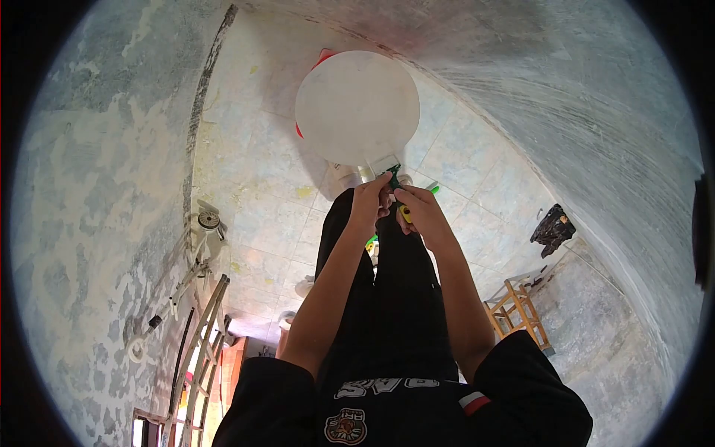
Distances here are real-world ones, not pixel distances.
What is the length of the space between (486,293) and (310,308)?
194.3 centimetres

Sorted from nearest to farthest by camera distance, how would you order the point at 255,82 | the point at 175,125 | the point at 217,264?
1. the point at 175,125
2. the point at 255,82
3. the point at 217,264

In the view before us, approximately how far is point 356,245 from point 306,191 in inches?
29.20

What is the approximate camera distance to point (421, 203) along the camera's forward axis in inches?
14.52

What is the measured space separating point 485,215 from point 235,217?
1.454 m

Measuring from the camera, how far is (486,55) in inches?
11.94

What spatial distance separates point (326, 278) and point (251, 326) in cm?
184.0

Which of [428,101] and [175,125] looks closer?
[175,125]

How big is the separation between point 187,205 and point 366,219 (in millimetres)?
1099

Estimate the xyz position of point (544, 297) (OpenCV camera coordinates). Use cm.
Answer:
(193.0, 68.8, 178.0)

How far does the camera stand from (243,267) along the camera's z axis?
1341 millimetres

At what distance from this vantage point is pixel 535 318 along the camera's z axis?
1.465 metres

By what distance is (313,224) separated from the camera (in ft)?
3.869

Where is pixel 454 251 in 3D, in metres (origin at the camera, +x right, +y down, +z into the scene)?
(0.150, 0.031, 0.350)

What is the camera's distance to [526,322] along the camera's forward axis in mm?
1431

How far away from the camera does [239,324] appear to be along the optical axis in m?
1.743

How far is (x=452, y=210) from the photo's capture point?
1.226 m

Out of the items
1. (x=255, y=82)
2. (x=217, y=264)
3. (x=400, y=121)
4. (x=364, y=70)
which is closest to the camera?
(x=364, y=70)

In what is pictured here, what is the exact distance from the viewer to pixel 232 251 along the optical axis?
1.246 meters

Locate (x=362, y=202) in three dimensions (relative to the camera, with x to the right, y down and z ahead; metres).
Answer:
(0.002, -0.053, 0.411)

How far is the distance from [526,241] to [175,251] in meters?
2.365

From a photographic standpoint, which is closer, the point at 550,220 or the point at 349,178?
the point at 349,178

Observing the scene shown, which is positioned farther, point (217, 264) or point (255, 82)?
point (217, 264)
